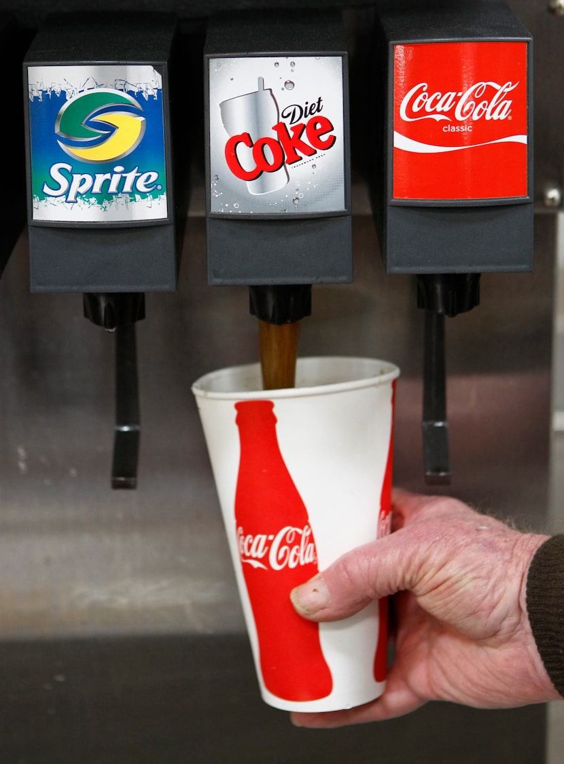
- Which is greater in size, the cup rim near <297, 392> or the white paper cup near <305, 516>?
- the white paper cup
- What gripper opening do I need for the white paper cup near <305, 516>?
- 77 millimeters
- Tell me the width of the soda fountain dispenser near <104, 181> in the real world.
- 62 millimeters
